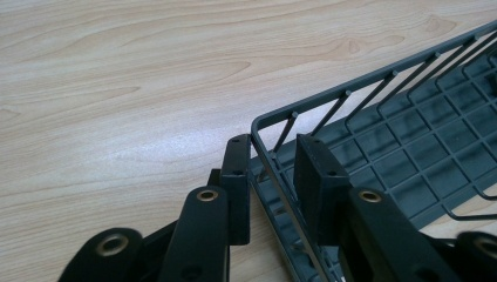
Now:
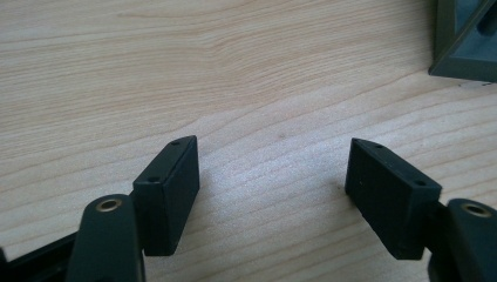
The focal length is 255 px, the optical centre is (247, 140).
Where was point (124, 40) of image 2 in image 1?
[128, 189]
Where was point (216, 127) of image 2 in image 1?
out of view
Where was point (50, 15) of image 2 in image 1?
[60, 156]
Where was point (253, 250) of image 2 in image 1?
out of view
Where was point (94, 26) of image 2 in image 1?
[100, 171]
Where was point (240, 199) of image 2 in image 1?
out of view
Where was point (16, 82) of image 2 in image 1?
[44, 240]
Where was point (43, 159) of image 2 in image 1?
out of view
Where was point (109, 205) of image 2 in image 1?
on the gripper
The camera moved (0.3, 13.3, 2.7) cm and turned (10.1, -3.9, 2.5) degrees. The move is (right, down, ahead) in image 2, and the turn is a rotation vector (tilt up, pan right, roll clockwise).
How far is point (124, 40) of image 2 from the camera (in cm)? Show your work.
Same point in image 1: (128, 189)
Lens distortion: small
Without the rotation = (128, 189) rotated by (-10.1, 3.9, -2.5) degrees = (146, 241)
Parallax in y = 241 - 40 = 201 px
Pixels from centre = 241 - 140 = 101 px
Depth = (focal length * move down - pixels from centre * move ahead) / parallax = (255 * 13.3 - 101 * 2.7) / 201 = (3391.5 - 272.7) / 201 = 3118.8 / 201 = 15.5 cm
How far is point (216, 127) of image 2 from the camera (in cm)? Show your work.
Same point in image 1: out of view, so can't triangulate
Depth ≈ 12.4 cm
